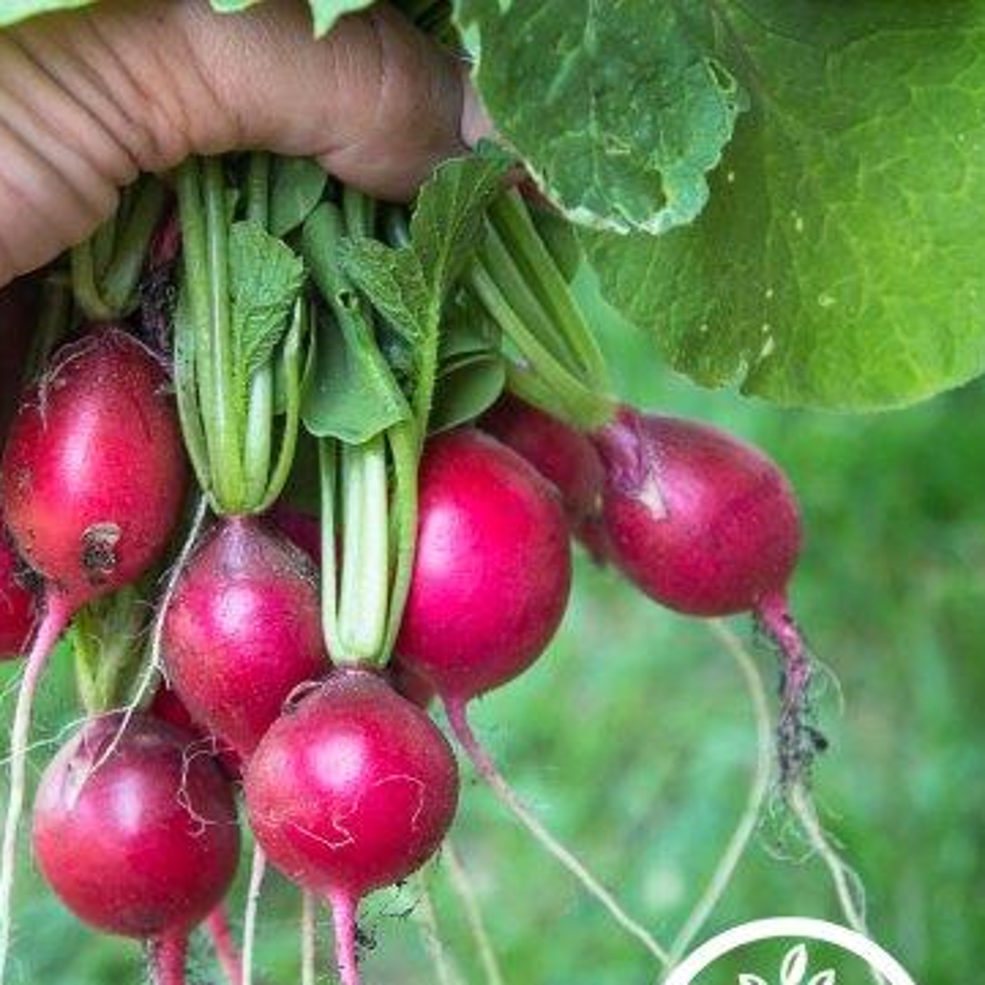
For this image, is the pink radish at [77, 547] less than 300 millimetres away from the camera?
no
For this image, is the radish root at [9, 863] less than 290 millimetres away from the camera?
no
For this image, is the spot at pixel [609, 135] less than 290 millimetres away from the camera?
no
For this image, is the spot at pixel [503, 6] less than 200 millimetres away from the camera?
no
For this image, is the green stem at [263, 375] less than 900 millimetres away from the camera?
yes
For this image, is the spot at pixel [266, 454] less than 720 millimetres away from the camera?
yes
